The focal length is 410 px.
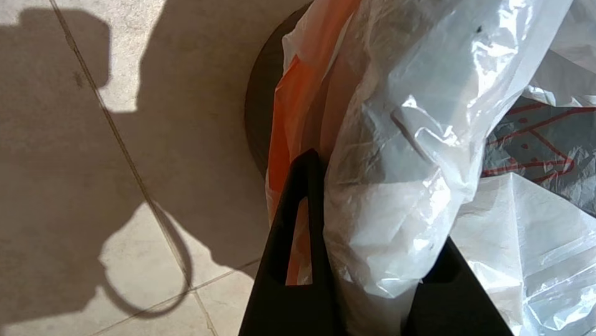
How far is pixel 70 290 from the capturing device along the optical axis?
320 millimetres

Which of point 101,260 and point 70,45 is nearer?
point 70,45

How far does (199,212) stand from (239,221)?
3.6cm

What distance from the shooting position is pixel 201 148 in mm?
326

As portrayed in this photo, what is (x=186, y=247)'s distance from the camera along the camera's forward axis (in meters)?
0.34

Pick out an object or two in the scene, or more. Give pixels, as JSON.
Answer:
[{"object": "bag", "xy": [408, 199]}]

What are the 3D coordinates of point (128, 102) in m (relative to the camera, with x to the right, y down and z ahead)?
(-0.124, -0.048, 0.299)

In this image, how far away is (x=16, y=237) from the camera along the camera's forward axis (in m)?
0.30

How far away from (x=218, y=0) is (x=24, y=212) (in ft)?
0.68

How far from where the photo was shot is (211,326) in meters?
0.37

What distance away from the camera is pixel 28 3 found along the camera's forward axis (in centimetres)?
26.4

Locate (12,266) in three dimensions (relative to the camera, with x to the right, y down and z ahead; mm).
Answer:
(-212, 73, 301)

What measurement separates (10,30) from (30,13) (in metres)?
0.02

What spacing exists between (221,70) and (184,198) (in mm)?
106

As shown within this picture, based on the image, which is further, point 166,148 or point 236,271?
point 236,271

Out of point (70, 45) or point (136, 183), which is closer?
point (70, 45)

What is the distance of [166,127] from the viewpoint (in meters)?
0.31

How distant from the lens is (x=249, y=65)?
0.32 metres
